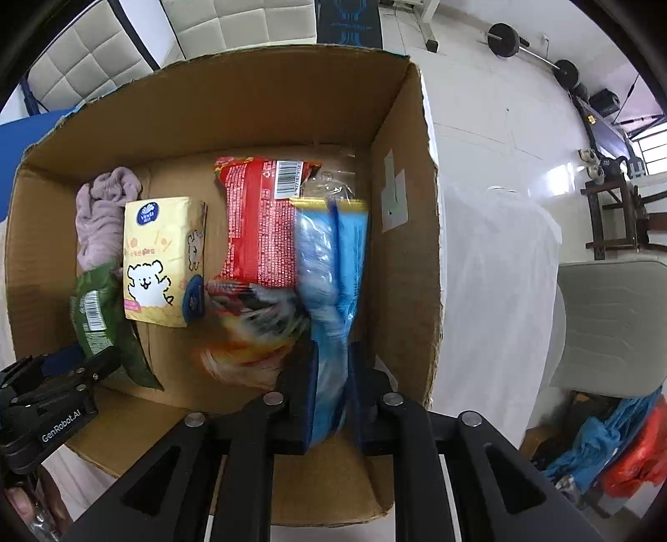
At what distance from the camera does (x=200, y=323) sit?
0.17m

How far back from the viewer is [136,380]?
167mm

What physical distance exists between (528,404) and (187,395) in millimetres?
344

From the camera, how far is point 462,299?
0.598 feet

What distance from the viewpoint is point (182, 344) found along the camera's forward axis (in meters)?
0.17

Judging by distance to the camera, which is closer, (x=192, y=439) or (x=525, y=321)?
(x=192, y=439)

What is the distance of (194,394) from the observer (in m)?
0.18

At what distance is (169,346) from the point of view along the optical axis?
17.2 cm

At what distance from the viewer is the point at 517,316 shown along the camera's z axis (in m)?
0.19

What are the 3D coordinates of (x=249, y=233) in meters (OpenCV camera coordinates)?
(-0.051, -0.029, 0.147)

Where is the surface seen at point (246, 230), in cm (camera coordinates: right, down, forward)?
(-5.2, -3.0, 14.7)

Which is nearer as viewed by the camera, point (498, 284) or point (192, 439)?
point (192, 439)

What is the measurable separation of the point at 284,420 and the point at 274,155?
168mm

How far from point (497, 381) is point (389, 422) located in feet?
0.62

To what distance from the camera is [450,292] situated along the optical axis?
18.1 cm

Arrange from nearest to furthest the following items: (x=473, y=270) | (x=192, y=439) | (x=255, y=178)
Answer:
(x=192, y=439)
(x=255, y=178)
(x=473, y=270)

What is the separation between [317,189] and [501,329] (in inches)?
7.52
